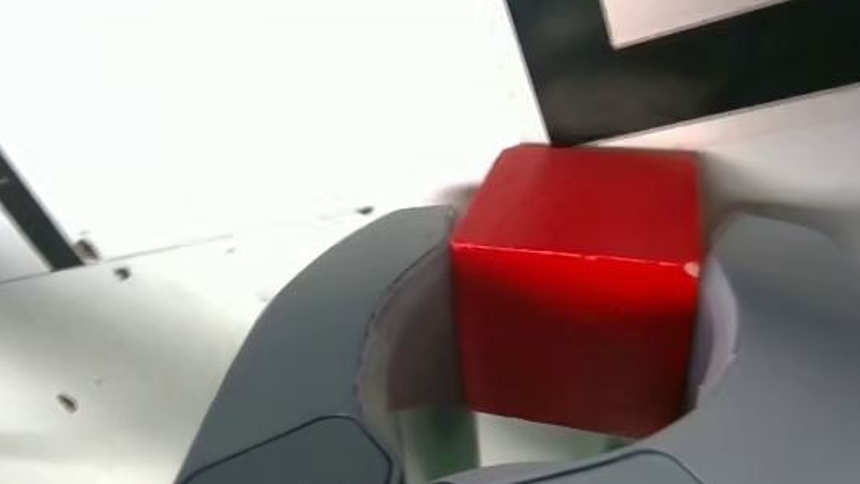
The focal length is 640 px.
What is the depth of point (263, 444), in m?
0.075
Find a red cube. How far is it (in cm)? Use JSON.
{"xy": [579, 287], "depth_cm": 10.7}
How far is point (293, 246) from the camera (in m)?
0.180
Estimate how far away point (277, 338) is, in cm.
9.2
